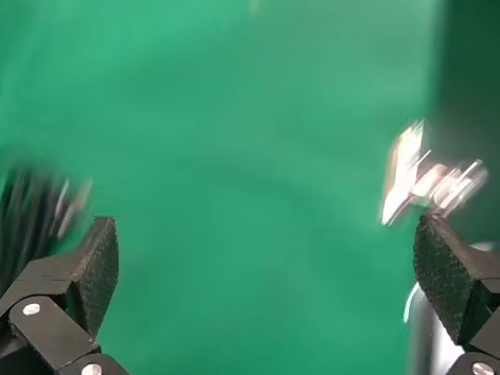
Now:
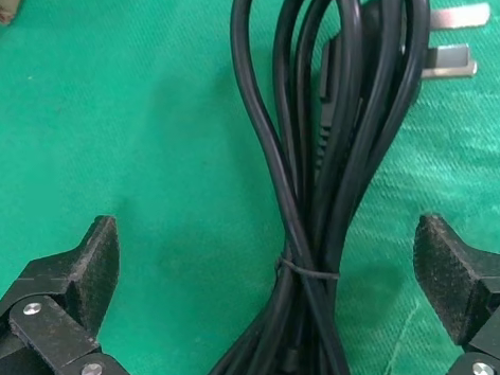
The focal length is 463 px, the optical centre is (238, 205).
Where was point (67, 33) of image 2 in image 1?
out of view
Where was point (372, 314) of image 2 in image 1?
hidden
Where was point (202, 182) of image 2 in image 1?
out of view
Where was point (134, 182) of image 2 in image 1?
out of view
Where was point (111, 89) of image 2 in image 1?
out of view
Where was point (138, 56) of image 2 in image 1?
out of view
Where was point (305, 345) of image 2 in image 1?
hidden
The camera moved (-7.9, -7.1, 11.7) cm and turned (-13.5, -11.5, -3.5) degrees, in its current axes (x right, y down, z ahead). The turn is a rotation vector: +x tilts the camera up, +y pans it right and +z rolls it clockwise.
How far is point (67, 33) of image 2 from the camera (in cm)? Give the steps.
In image 1: out of view, so can't triangulate
Depth by eye ≈ 18.2 cm
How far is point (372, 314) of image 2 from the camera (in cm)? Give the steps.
In image 1: hidden, so can't triangulate
Depth by eye ≈ 16.7 cm
